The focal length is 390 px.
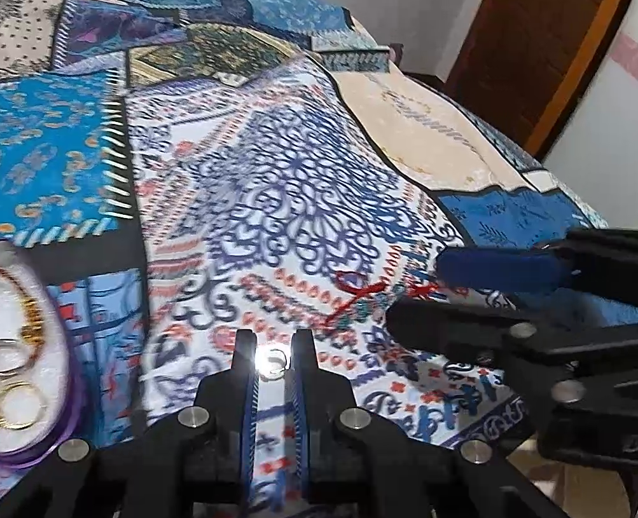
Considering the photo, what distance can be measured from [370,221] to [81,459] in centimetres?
15.7

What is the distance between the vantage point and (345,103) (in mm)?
277

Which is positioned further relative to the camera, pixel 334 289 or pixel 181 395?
pixel 334 289

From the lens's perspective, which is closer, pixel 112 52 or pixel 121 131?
pixel 121 131

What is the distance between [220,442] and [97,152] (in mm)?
210

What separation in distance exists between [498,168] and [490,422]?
0.253 metres

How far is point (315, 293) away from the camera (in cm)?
15.2

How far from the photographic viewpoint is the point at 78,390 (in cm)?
11.0

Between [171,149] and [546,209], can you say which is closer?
[171,149]

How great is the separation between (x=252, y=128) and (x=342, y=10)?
61.5 cm

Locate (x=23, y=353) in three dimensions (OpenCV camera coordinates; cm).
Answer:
(-10.8, 3.7, 11.1)

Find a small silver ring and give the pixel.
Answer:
(274, 364)

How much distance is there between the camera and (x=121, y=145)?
223 mm

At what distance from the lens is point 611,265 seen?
12.4 centimetres

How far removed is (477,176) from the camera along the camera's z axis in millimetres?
266

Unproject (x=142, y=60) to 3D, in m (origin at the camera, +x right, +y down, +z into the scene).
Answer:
(-0.185, -0.213, 0.348)

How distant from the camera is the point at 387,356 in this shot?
14.1 centimetres

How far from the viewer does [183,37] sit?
390mm
